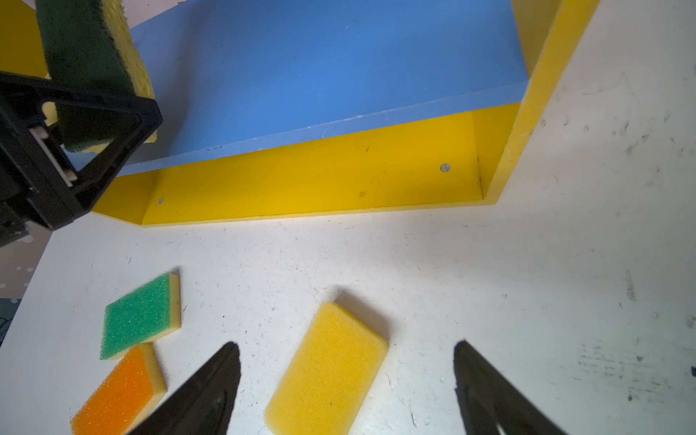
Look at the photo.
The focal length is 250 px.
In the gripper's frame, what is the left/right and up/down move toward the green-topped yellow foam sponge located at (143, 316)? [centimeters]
25.9 centimeters to the left, then 16.5 centimeters down.
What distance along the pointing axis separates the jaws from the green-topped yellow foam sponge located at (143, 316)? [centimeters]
16.6 centimeters.
